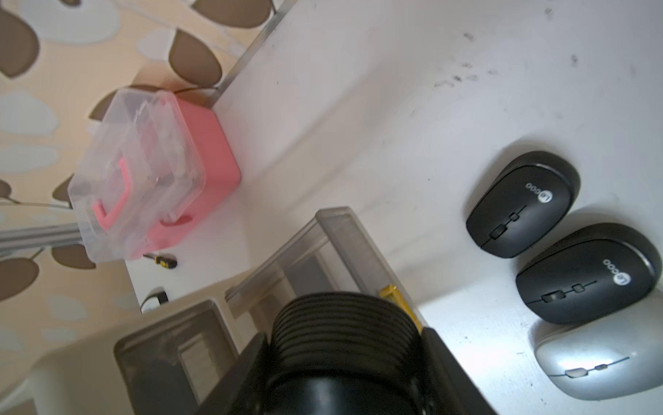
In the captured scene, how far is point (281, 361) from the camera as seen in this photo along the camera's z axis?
7.9 centimetres

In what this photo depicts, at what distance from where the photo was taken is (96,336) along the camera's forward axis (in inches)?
6.34

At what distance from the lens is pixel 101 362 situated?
15.6cm

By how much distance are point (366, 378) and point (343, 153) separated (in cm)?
26.4

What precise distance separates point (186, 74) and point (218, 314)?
1.170 ft

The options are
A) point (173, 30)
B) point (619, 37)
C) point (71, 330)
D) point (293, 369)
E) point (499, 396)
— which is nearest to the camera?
point (293, 369)

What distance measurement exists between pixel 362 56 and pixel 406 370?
0.305m

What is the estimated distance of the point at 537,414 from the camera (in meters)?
0.235

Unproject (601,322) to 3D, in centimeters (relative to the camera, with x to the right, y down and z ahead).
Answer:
(22.0, 8.7, 19.4)

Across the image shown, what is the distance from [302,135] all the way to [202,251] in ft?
0.930

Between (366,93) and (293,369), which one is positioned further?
(366,93)

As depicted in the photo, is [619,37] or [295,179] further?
[295,179]

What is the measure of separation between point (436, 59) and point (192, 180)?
0.326m

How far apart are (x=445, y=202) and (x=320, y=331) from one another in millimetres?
223

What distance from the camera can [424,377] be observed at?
0.084m

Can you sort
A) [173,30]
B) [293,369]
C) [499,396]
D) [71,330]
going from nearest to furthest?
1. [293,369]
2. [499,396]
3. [173,30]
4. [71,330]

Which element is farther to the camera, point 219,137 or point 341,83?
point 219,137

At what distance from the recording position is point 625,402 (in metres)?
0.205

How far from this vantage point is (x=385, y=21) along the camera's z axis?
278 millimetres

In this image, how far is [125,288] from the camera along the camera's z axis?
0.635 metres

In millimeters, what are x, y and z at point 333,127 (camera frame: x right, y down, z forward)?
(3, -96, 317)

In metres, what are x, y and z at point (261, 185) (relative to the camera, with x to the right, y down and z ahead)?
(-0.107, -0.032, 0.380)

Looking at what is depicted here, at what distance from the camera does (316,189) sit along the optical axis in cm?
33.4
